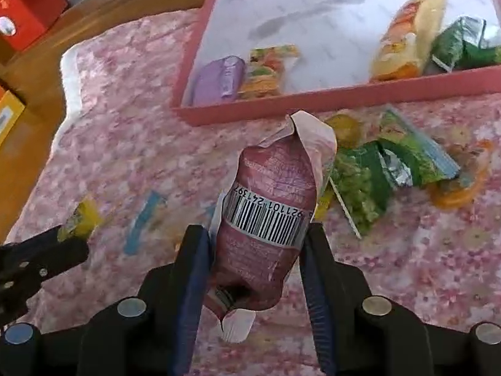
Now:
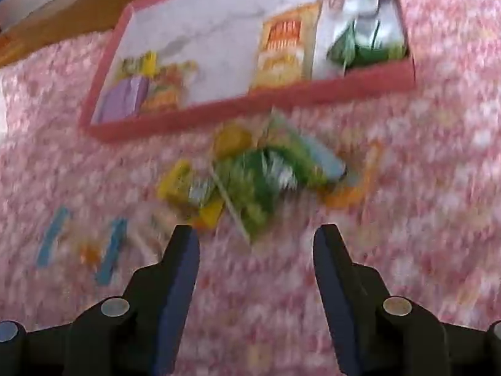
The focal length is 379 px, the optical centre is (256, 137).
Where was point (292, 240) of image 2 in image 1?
[403, 238]
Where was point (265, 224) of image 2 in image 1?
[378, 220]
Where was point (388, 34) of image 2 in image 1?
[495, 32]
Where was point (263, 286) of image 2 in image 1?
[373, 283]
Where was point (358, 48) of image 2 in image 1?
[465, 43]
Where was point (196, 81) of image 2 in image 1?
[297, 66]
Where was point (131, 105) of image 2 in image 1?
[227, 88]
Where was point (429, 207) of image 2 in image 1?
out of view
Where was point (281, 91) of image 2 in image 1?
[389, 83]
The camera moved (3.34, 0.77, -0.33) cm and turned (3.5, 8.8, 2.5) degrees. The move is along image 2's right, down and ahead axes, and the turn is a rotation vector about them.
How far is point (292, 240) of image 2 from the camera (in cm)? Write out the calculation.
Match in image 1: (403, 238)
Lens distortion: too large to triangulate
Depth by eye ≈ 20.3 cm
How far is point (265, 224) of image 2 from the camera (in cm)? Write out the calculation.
Match in image 1: (378, 220)
Lens distortion: too large to triangulate
Depth by eye ≈ 21.4 cm
